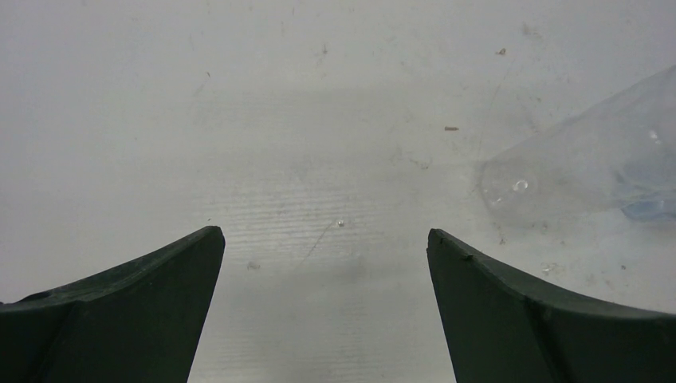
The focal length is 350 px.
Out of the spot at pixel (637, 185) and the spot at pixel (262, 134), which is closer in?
spot at pixel (637, 185)
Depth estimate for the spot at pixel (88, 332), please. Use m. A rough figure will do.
0.07
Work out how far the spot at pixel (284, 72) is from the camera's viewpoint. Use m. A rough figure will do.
0.28
